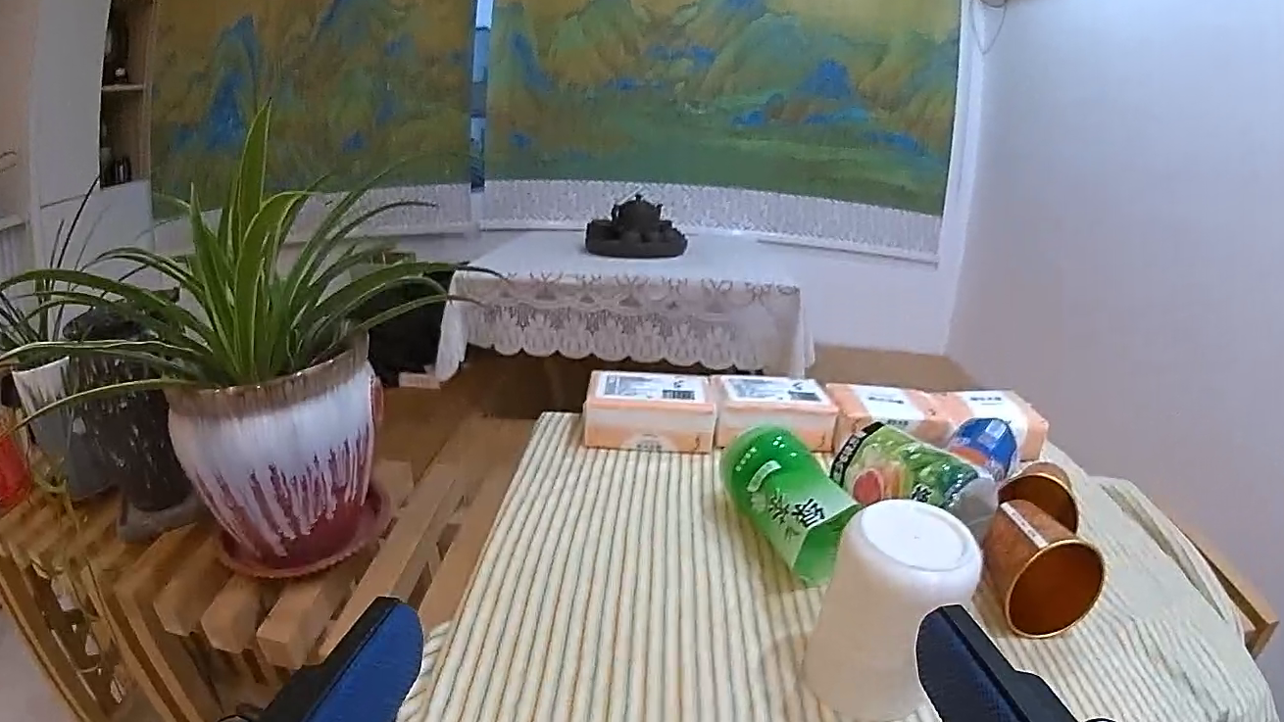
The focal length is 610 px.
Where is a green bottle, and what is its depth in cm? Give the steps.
Location: (780, 497)
Opposite edges: (756, 532), (825, 469)
Size in pixels = √((825 - 756)² + (532 - 469)²) = 93 px
Actual size ≈ 6.3 cm
Distance = focal length × actual size / size in pixels = 610 × 6.3 / 93 = 41.3 cm
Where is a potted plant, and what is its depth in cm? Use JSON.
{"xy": [276, 445], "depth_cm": 30.7}
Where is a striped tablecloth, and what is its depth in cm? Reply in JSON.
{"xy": [628, 641], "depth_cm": 32.5}
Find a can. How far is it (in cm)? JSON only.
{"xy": [913, 467], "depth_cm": 37.0}
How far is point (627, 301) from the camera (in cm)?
119.1
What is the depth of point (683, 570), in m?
0.39
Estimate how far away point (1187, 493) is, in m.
0.83
